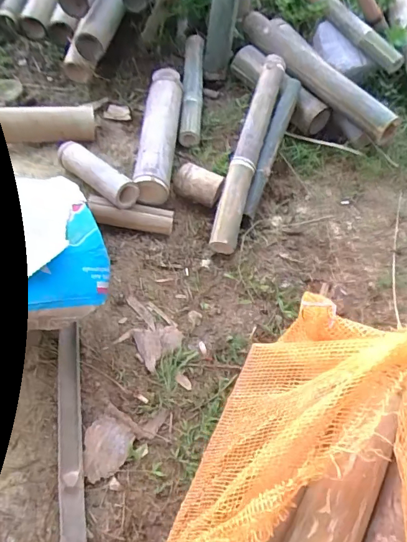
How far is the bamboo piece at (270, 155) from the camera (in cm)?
102.8
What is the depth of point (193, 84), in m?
1.125
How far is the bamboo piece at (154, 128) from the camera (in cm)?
104.7
